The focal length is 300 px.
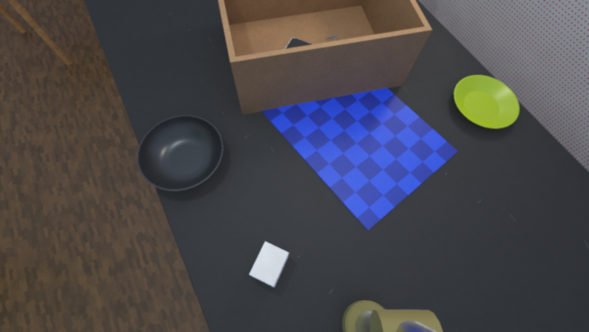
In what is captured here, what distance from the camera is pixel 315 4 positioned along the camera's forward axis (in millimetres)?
820

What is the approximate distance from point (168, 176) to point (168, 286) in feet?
2.37

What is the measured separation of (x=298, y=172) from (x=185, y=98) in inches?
12.89

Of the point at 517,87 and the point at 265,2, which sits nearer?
the point at 265,2

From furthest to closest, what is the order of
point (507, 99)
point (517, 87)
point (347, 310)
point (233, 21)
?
point (517, 87) > point (233, 21) > point (507, 99) > point (347, 310)

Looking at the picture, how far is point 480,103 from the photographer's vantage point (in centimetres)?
72.9

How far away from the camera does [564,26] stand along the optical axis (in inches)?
28.45

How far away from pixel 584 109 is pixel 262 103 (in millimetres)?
808

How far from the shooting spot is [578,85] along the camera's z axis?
2.454 feet

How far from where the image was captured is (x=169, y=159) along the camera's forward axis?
648mm

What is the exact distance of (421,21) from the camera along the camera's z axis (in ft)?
1.98

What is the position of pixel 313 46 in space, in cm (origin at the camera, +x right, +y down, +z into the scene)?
(3.7, -22.5, 56.8)

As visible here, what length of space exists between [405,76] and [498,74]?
420 mm

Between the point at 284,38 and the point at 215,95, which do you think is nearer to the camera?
the point at 215,95

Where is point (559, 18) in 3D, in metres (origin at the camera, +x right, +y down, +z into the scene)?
(0.638, -0.355, 0.723)

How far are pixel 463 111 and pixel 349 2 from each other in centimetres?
43.0

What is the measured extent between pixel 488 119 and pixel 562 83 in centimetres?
26.7

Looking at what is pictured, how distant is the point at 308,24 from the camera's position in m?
0.82

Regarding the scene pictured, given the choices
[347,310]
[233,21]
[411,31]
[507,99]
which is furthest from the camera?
[233,21]

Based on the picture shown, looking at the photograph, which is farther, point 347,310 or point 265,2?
point 265,2

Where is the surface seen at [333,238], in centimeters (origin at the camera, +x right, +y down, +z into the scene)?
(7.7, 14.3, 59.2)

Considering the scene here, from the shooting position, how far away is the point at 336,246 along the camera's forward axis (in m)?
0.59

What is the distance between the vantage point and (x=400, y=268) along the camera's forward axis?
573 mm
